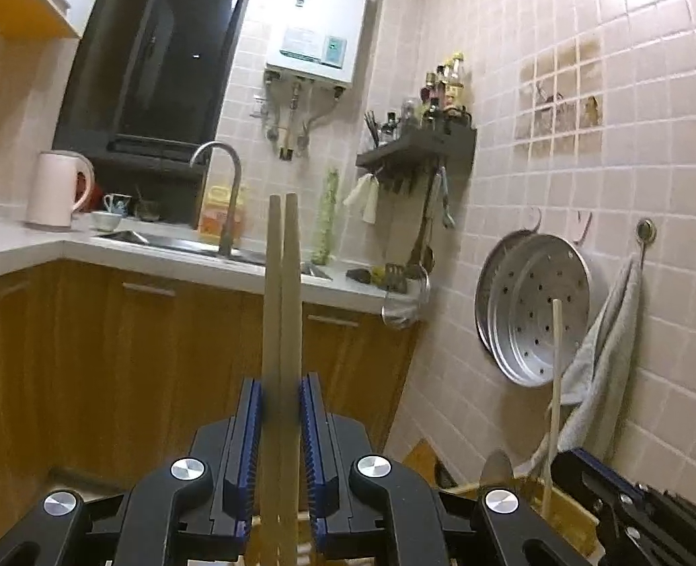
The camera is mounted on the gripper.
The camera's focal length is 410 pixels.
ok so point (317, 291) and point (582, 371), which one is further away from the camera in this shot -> point (317, 291)
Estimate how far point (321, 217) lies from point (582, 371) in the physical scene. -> 125.0 centimetres
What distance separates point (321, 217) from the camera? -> 162.3 centimetres
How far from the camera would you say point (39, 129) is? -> 117.5 centimetres
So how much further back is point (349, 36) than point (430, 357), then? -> 30.9 centimetres
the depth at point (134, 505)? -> 6.3 centimetres
